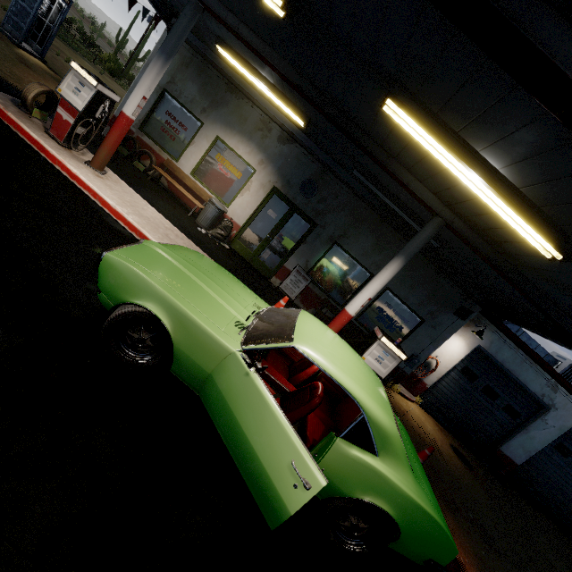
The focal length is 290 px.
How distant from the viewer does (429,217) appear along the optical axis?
6641 mm

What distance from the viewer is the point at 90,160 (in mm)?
6535

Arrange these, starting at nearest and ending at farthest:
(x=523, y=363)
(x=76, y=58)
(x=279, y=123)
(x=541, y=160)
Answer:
1. (x=541, y=160)
2. (x=279, y=123)
3. (x=523, y=363)
4. (x=76, y=58)

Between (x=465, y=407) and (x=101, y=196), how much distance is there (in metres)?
13.4

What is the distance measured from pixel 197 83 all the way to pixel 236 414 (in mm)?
10390

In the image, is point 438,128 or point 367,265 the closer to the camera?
point 438,128

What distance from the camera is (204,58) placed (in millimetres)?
8914

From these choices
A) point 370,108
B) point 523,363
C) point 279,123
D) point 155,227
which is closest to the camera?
point 370,108

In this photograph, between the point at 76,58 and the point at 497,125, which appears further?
the point at 76,58

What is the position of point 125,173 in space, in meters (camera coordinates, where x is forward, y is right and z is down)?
(8.22, -4.61, -3.22)

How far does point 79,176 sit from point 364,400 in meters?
6.38

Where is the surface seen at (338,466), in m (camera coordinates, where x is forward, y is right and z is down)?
(2.90, 0.53, 1.83)

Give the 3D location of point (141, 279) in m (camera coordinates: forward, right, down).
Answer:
(2.90, -1.46, -0.07)

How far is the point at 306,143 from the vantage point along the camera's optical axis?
29.2ft

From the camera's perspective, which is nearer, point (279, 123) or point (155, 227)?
point (155, 227)

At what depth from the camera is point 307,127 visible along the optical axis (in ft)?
24.0

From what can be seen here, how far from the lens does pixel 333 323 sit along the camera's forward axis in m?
6.06

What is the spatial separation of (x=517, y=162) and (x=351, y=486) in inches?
149

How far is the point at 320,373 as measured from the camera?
468 centimetres

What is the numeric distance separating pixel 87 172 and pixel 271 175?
5.22 m

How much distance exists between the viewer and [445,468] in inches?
297

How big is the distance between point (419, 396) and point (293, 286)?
22.0 feet

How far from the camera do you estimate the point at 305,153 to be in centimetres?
915
